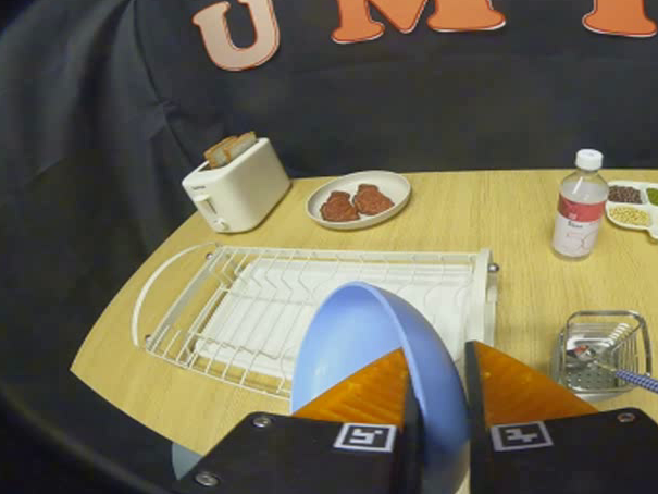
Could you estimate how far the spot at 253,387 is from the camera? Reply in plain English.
The camera depth at the spot at 253,387 is 40.7 cm.
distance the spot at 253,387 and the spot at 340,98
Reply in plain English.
The distance separating the spot at 253,387 and the spot at 340,98 is roughly 60.0 cm.
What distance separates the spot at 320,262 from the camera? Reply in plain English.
Seen from the camera, the spot at 320,262 lies at a depth of 53.7 cm.
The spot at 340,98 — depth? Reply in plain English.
Measured from the camera, the spot at 340,98 is 65.9 cm away.
